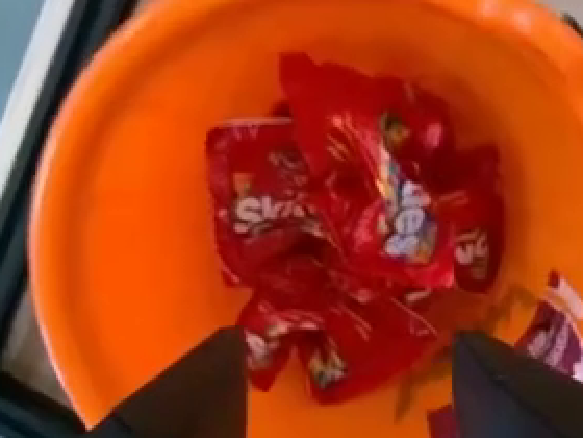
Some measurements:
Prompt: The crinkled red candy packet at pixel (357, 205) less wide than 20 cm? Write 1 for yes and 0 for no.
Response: 1

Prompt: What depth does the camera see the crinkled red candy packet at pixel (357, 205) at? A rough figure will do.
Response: 22 cm

